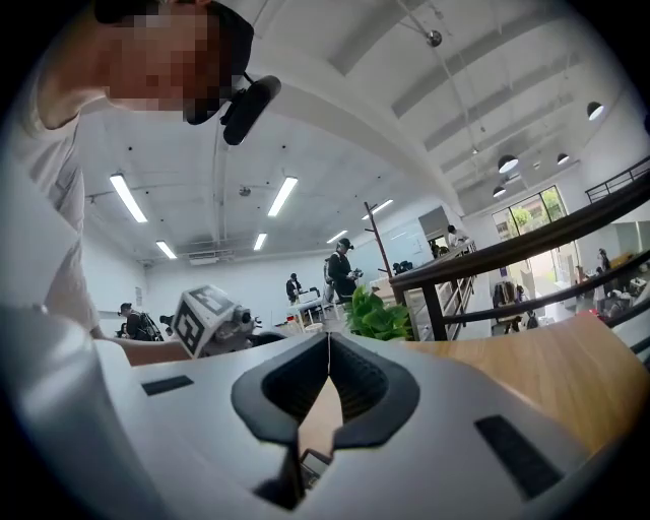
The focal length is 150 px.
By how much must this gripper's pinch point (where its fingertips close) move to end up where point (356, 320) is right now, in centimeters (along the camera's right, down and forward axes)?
(10.1, 15.0, 37.7)

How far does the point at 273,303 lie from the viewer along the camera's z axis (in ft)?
18.810

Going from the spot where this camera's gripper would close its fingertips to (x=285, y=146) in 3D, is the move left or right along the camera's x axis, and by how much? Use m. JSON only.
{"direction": "left", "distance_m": 0.797}

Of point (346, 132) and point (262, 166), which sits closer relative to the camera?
point (346, 132)

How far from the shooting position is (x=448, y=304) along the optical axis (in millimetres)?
1096

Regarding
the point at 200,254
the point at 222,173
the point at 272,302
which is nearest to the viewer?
the point at 222,173

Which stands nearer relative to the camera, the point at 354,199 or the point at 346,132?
the point at 346,132

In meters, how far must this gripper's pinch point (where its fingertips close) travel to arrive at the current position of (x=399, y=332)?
0.442

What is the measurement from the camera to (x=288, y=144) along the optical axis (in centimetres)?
245.1

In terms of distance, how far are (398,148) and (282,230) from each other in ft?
17.547

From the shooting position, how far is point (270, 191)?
11.809 ft

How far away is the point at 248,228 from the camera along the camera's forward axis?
4951 millimetres

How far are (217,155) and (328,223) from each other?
511.2cm

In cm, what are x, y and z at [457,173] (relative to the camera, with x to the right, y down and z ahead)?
(449.3, -299.7, 400.1)

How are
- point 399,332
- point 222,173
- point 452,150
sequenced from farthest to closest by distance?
point 452,150 → point 222,173 → point 399,332

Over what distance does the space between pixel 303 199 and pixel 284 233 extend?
2387 mm

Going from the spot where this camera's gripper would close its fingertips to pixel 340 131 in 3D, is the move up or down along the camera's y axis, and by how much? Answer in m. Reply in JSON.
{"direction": "up", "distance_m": 1.060}

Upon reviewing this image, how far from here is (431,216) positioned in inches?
176.96

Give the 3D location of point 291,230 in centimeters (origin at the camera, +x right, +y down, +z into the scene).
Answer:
(-151.5, -120.8, 622.9)

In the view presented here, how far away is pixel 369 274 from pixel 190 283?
22.648ft

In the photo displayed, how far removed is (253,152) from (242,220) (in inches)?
101.21

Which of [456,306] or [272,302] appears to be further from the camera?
[272,302]

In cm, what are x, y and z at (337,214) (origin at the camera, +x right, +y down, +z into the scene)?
(36.7, -176.2, 596.5)

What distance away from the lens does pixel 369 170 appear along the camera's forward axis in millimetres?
3769

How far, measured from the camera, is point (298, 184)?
12.022ft

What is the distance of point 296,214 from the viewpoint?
5.110 meters

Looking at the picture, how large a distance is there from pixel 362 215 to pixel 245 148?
16.842 ft
